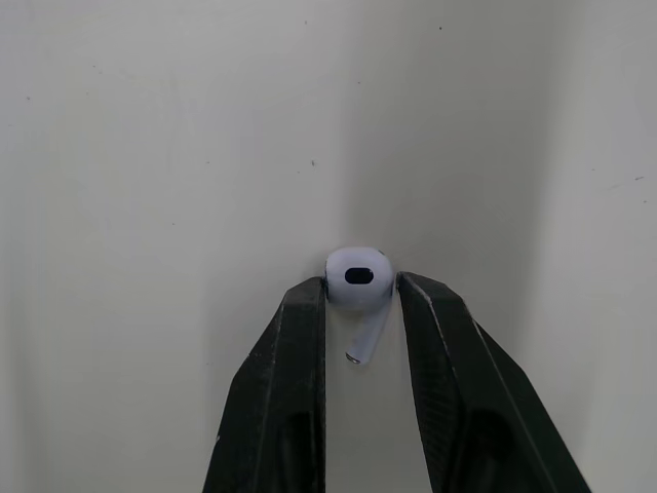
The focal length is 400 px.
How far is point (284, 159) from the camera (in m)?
0.094
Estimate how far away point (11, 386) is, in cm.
10.7
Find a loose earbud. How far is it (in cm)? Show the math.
Pixel: (358, 277)
Opposite edges: (359, 248), (359, 364)
Size in the image = 364 - 248 = 116 px
Physical size ≈ 3.0 cm
Distance from the camera = focal length × physical size / size in the image = 400 × 3.0 / 116 = 10.3 cm
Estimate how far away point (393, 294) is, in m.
0.098
